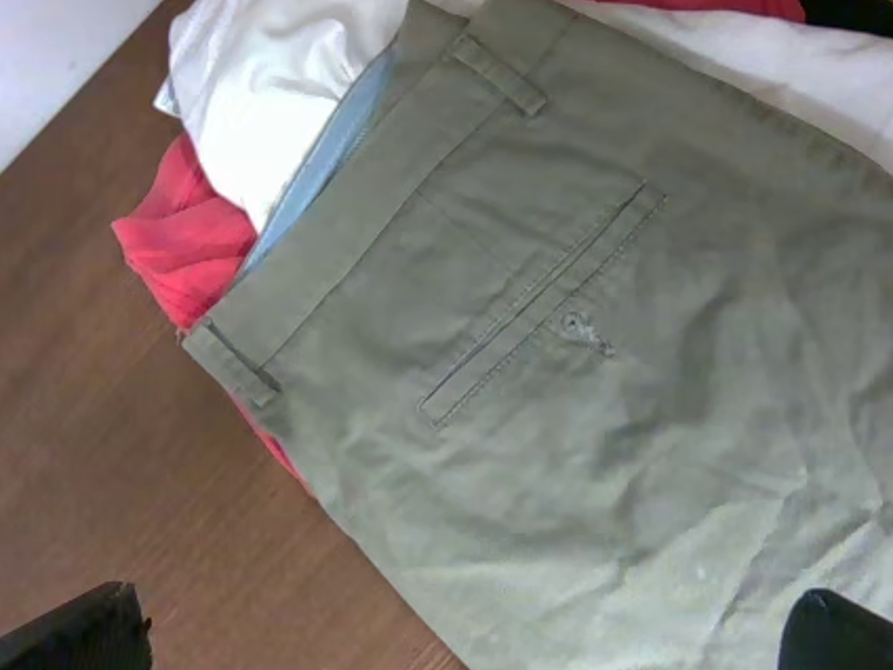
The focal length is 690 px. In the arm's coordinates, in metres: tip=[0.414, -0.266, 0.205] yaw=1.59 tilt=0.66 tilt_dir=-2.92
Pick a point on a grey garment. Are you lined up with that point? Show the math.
Grey garment: pixel (664, 382)
Spot straight below the gripper: (535, 555)
Offset right in the image ≈ 0.051 m
Offset up in the image ≈ 0.066 m
Image right, in the arm's axes = (cos(yaw), sin(yaw)) = (cos(1.59), sin(1.59)) = (-0.019, 1.000)
Image up, in the arm's axes = (-sin(yaw), cos(yaw)) = (-1.000, -0.019)
Move = offset right × image right + offset up × image up = 0.051 × (-0.019, 1.000) + 0.066 × (-1.000, -0.019) = (-0.067, 0.050) m
Target = tip + move = (0.414, -0.266) + (-0.067, 0.050) = (0.347, -0.216) m
Distance to move = √((-0.067)² + 0.050²) = 0.084 m
Lined up (within 0.02 m)? 0.084 ≥ 0.02, so no
